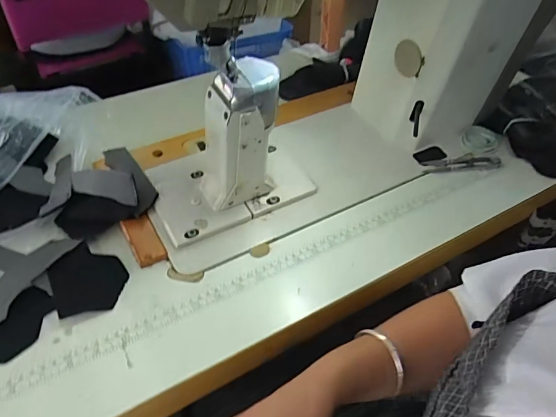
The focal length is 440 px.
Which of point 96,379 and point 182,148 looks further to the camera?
point 182,148

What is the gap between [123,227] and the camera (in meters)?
0.53

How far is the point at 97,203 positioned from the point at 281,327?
10.52 inches

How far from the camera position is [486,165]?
0.64 meters

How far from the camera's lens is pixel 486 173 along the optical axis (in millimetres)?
628

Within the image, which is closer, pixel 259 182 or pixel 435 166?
pixel 259 182

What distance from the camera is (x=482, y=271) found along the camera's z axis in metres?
0.46

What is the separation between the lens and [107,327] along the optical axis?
44.8 cm

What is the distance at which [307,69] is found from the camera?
0.84 metres

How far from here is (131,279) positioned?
0.49m

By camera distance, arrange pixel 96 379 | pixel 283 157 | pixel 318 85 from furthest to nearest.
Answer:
1. pixel 318 85
2. pixel 283 157
3. pixel 96 379

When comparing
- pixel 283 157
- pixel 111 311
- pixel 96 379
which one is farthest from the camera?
pixel 283 157

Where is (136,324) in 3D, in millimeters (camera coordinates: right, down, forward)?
(-146, 120, 450)

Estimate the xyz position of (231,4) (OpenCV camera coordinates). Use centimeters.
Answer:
(-3.6, -16.0, 34.4)

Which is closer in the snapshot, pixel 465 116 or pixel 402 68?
pixel 402 68

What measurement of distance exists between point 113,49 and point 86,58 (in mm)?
99

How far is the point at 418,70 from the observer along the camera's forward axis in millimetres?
558

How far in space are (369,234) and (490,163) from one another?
0.786 ft

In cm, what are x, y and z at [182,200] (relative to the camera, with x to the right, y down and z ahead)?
(-12.0, -1.0, 55.3)

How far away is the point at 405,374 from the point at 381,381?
27mm

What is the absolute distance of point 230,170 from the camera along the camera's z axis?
494mm

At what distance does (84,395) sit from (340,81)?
615 millimetres

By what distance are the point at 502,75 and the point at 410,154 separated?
0.552 feet
